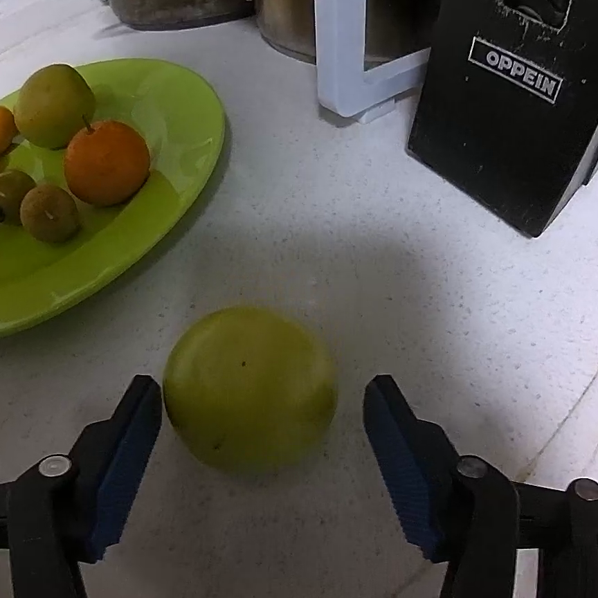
### If you cut out the big green fruit at column 54, row 105 and the large green round fruit at column 250, row 383 and pasted them in a row keeping their left-to-right order, which would be leftmost, the big green fruit at column 54, row 105 or the large green round fruit at column 250, row 383?
the big green fruit

### If we keep only the pixel columns to the left of the big green fruit at column 54, row 105's center, is the large green round fruit at column 250, row 383's center kept?
no

### Cropping away the lower part of the picture bit by bit, which of the large green round fruit at column 250, row 383 or the big green fruit at column 54, row 105 is the last to remain?
the big green fruit

### If paint floods the photo upward from the bottom, does the big green fruit at column 54, row 105 stay clear of it longer than the large green round fruit at column 250, row 383?
yes

